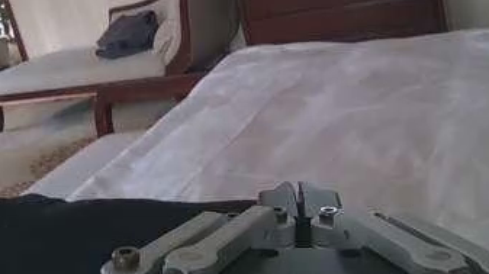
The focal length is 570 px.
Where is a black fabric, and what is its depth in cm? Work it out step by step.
Position in the image: (131, 35)
Endpoints: (97, 43), (157, 27)
Size in the image = sqrt((157 - 97)^2 + (43 - 27)^2) = 62 px
Real size ≈ 41.0 cm
Depth = focal length * real size / size in the image = 570 * 41.0 / 62 = 376.9 cm
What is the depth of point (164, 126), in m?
1.31
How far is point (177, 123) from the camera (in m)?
1.30
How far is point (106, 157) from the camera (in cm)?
168.7
